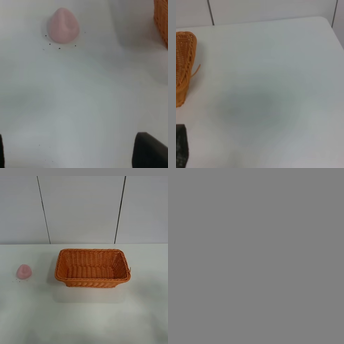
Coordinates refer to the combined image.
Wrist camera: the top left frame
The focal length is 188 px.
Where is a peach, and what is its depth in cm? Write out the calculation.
Location: (63, 25)
Endpoints: (51, 39), (74, 16)
Size in the image = sqrt((74 - 51)**2 + (39 - 16)**2) = 33 px
Physical size ~ 8.3 cm
Depth = focal length * physical size / size in the image = 188 * 8.3 / 33 = 47.3 cm
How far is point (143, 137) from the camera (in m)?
0.11
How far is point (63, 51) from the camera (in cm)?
43.3
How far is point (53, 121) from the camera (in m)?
0.35
